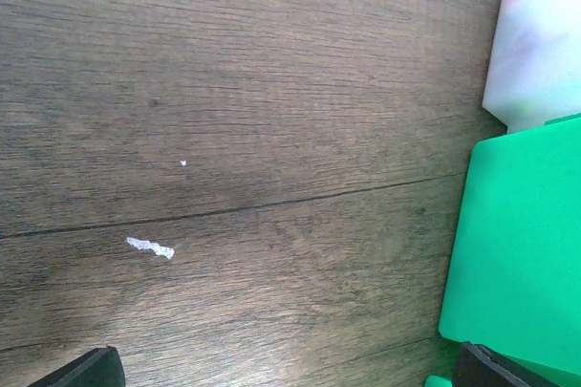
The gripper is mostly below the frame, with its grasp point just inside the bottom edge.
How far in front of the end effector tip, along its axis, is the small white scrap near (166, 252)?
The small white scrap near (166, 252) lies ahead of the gripper tips, along the gripper axis, by 1.4 inches.
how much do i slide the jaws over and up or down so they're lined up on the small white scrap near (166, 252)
Along its own axes, the gripper should go toward the small white scrap near (166, 252) by 1.5 inches left and 0.6 inches up.
